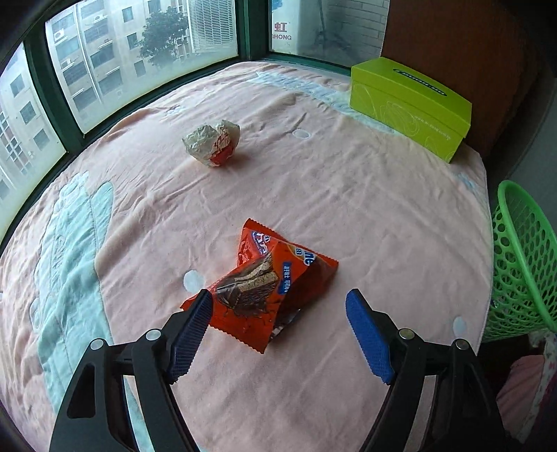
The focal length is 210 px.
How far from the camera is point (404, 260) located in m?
0.173

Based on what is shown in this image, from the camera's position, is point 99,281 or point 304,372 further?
point 99,281

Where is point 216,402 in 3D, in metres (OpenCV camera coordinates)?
(-0.045, 0.122, 0.118)

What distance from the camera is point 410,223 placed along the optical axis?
194 millimetres

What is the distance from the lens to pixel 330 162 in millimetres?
240

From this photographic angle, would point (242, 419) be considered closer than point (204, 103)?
Yes

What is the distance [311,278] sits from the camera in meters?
0.144

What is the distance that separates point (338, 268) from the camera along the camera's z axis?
17.2 centimetres

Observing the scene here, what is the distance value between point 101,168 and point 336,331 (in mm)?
414

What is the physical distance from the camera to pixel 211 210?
0.676 feet

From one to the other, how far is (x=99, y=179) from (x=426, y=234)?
17.98 inches

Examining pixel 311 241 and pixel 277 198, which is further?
pixel 277 198

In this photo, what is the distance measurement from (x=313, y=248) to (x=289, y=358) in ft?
0.305

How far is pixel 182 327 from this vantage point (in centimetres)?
7.7

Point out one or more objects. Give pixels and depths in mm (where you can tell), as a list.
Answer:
- pink blanket (347, 209): 204 mm
- basket (522, 264)
- red snack wrapper (268, 281): 134 mm
- crumpled paper wrapper (211, 142): 202 mm

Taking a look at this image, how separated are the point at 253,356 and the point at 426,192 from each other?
0.857 ft

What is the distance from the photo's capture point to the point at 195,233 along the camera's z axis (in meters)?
0.193

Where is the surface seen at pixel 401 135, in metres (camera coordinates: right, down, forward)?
(0.206, -0.170, 0.286)
